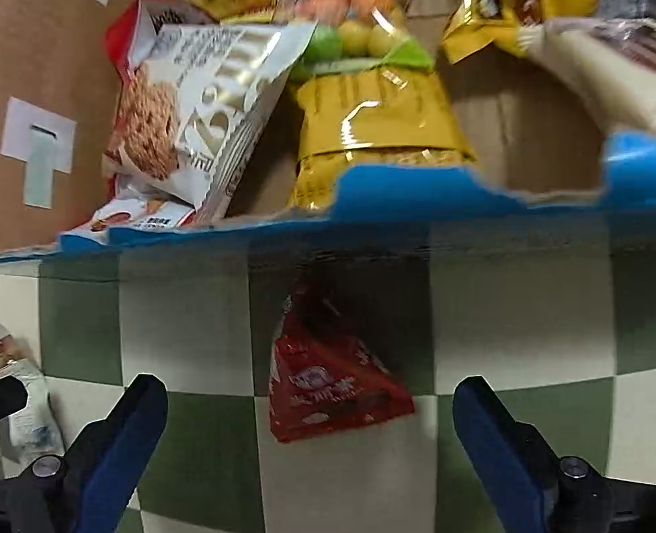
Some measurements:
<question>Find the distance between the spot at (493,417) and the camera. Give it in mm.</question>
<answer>about 90 millimeters</answer>
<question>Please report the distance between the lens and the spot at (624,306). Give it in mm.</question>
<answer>about 152 millimeters</answer>
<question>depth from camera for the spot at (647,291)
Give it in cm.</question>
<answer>about 14.8 centimeters</answer>
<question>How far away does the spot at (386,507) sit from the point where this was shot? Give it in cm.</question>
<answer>about 16.8 centimeters</answer>
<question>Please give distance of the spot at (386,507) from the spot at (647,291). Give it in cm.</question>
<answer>about 15.7 centimeters</answer>
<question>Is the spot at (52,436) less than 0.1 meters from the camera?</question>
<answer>nope</answer>
